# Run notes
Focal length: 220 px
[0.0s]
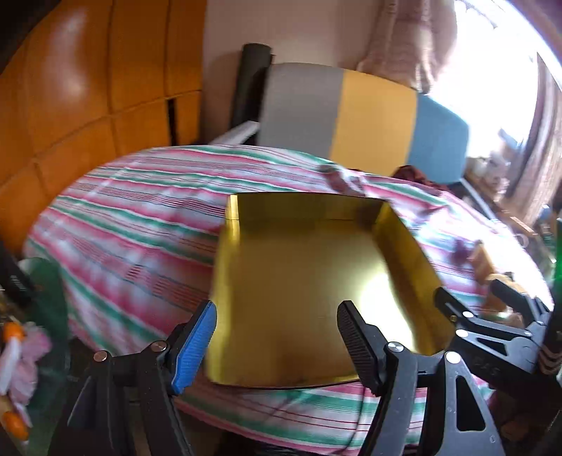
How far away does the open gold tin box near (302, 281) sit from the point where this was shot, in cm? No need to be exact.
about 28 centimeters
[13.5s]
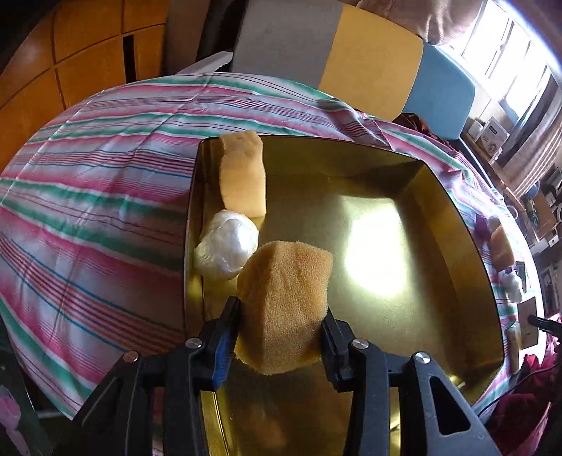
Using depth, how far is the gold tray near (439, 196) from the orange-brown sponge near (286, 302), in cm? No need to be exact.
about 24 centimeters
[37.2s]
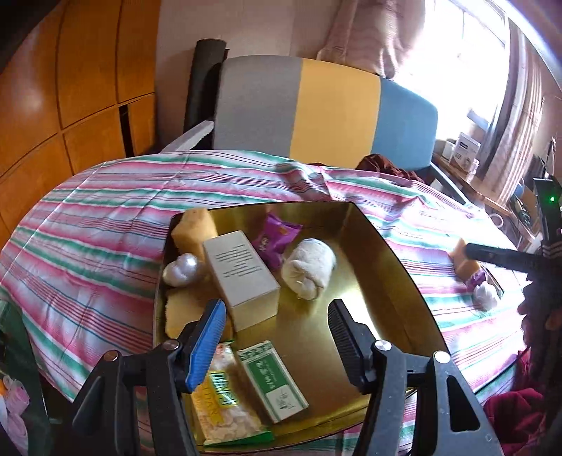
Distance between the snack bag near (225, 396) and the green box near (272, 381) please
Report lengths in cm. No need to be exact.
about 4 centimeters
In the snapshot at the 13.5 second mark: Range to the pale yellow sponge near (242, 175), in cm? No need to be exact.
about 14 centimeters
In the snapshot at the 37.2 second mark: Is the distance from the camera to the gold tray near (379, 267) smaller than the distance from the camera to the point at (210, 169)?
yep
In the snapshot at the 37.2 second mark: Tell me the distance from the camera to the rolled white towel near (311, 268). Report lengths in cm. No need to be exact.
about 23 centimeters
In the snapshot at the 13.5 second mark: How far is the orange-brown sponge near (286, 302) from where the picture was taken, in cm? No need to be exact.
about 10 centimeters
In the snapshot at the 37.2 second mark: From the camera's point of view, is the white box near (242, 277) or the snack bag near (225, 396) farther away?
the white box
